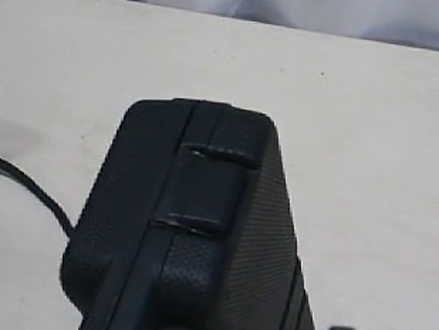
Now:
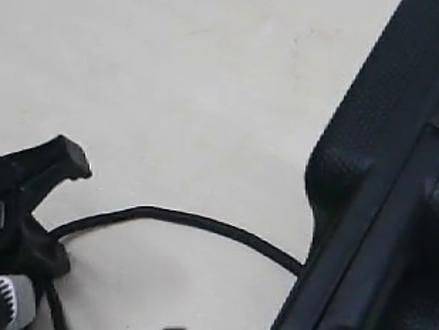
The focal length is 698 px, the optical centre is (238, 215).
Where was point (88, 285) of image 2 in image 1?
out of view
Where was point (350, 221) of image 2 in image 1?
[97, 311]
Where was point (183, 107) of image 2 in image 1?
out of view
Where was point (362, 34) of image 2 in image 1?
hidden
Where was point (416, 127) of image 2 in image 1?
[143, 222]
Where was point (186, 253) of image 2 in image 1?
out of view
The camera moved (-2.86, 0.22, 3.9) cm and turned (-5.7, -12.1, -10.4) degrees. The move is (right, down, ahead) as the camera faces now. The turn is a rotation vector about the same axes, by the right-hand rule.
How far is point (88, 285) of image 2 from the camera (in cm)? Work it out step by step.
Match in image 1: out of view, so can't triangulate
Depth ≈ 44.7 cm
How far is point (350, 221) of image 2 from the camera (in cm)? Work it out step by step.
Match in image 1: (97, 311)
Lens distortion: small
With the camera's turn undone = (97, 311) rotated by (5.7, 12.1, 10.4) degrees = (238, 227)
Shift in x = 238 - 350 = -112 px
Pixels from centre = 238 - 238 = 0 px
Depth = (focal length × move right - pixels from centre × move ahead) / shift = (698 × (-2.86) - 0 × 3.9) / (-112) = (-1996.28 - 0) / (-112) = -1996.28 / (-112) = 17.8 cm
